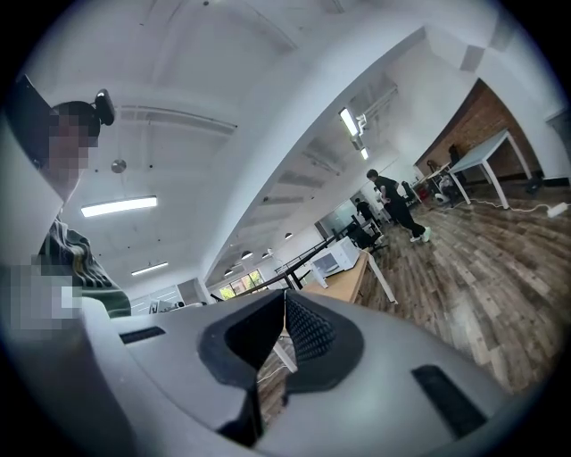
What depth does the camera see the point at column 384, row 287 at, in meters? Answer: 1.308 meters
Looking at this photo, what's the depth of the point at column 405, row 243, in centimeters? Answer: 245.0 centimeters
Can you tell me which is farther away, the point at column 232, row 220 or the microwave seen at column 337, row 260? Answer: The point at column 232, row 220
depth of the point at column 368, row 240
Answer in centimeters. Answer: 329.6 centimeters
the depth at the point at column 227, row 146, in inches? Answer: 87.4 inches
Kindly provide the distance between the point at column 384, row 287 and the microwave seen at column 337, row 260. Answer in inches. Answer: 31.5 inches
